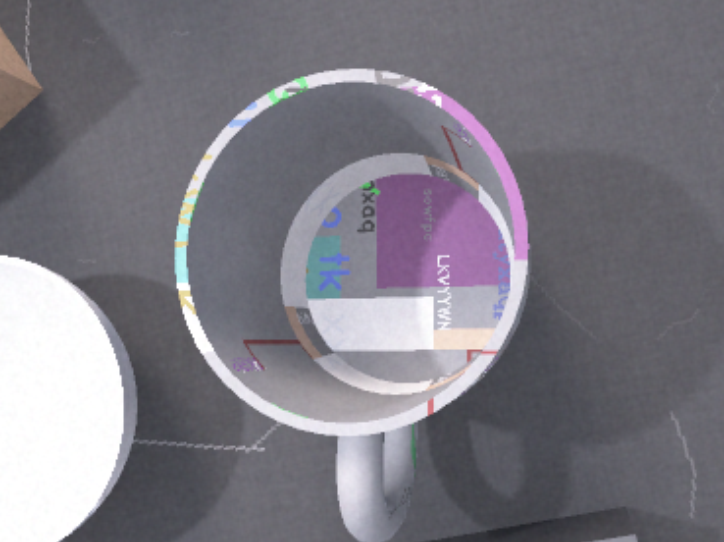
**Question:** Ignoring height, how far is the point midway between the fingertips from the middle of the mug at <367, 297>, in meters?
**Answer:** 0.08 metres.

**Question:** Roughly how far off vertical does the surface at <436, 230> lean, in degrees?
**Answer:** 90 deg.

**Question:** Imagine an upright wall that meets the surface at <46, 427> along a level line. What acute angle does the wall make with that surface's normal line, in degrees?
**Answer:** 0 deg.

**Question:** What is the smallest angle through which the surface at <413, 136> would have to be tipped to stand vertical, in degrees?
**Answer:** 6 deg.

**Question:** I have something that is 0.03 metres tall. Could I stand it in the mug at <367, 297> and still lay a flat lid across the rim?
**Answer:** Yes.

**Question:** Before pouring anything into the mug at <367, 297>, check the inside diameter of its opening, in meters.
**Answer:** 0.07 metres.

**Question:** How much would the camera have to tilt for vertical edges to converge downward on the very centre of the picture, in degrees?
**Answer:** 17 deg.

